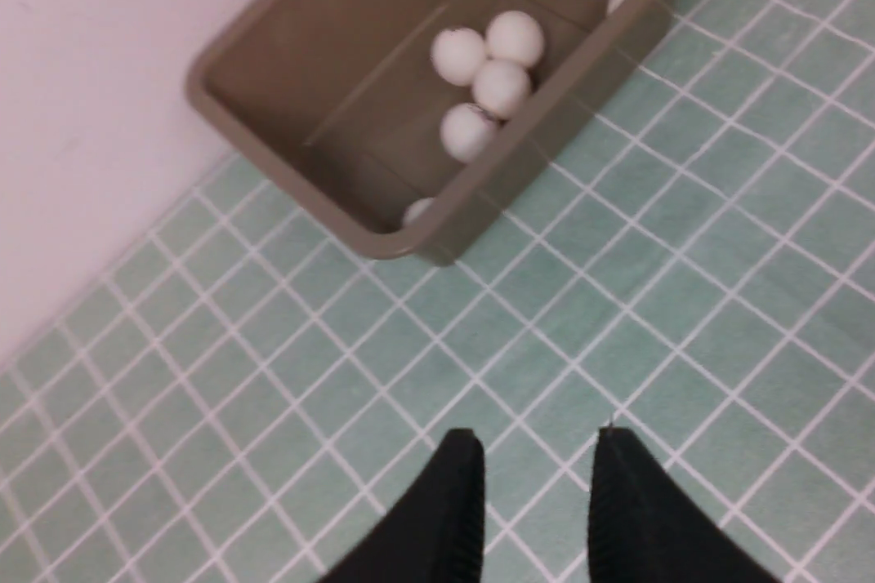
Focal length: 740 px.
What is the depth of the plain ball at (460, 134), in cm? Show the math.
Actual span ≈ 3.7 cm
Edge pixels: (445, 150), (484, 111)
Span in pixels = √((484 - 445)² + (150 - 111)²) = 55 px
Distance from the camera = focal length · actual span / span in pixels = 740 · 3.7 / 55 = 49.8 cm
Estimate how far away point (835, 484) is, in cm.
38.1
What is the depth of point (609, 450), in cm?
10.5
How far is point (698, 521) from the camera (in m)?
0.086
